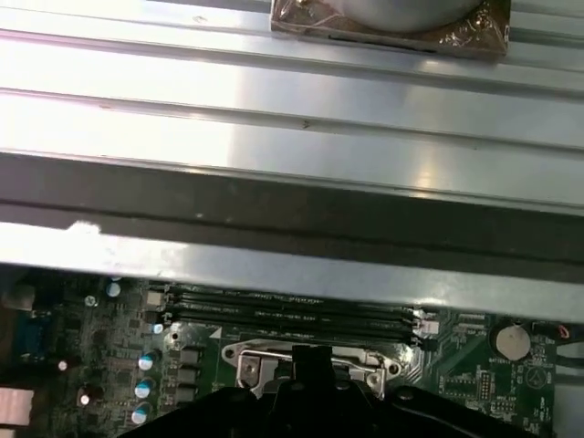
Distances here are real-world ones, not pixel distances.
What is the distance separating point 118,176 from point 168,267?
0.057 feet

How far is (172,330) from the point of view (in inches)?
8.06

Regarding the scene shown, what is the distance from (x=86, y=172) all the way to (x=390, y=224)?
5.2cm

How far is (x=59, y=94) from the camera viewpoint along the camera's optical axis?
0.236 metres

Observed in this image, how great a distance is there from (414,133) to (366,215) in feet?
0.667

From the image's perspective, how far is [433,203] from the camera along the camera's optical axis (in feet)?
0.202

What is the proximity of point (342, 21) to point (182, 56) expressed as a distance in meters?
0.108

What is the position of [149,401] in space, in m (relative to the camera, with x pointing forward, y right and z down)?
(0.202, -0.079, 0.100)

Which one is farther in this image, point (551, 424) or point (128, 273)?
point (551, 424)

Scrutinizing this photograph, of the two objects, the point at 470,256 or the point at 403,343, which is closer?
the point at 470,256

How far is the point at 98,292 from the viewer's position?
20.6cm

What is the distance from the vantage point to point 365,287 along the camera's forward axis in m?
0.062

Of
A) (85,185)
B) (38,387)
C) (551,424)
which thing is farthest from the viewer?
(551,424)

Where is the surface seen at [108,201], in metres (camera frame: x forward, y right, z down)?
(0.061, -0.031, -0.004)

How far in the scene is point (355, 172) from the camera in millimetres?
240

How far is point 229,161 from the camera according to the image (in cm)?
23.8

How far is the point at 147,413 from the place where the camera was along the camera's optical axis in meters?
0.199

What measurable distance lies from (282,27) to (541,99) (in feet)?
0.598

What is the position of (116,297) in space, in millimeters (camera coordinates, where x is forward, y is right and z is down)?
(206, -99, 43)

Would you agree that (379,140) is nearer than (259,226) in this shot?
No

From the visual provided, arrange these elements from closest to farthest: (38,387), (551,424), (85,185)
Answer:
(85,185), (38,387), (551,424)

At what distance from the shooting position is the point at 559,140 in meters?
0.241

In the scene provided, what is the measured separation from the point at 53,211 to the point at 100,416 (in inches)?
7.47
